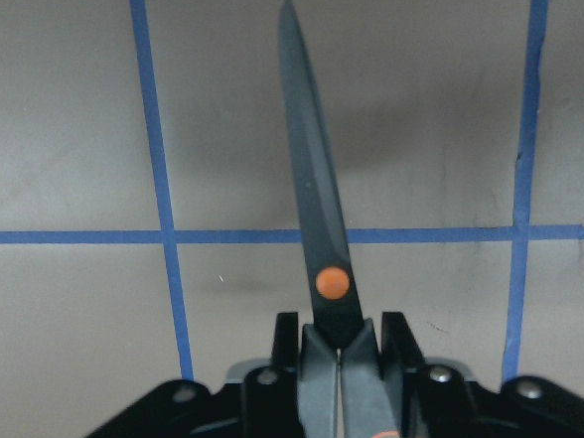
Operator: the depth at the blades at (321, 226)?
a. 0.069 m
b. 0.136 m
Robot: b
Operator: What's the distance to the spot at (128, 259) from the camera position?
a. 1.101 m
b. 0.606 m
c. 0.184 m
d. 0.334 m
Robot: d
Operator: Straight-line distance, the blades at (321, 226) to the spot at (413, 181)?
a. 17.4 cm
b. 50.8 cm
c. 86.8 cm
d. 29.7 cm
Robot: a
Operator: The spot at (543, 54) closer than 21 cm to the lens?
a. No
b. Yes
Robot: a
